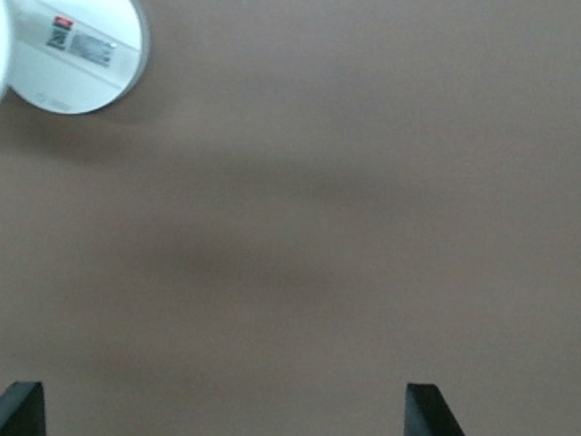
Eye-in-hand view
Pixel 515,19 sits 19.9 inches from the camera.
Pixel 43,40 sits 18.1 inches from the camera.
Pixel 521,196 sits 21.7 inches from the camera.
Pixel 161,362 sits 22.9 inches from the camera.
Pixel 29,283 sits 21.8 inches from the camera.
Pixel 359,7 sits 19.5 inches from the camera.
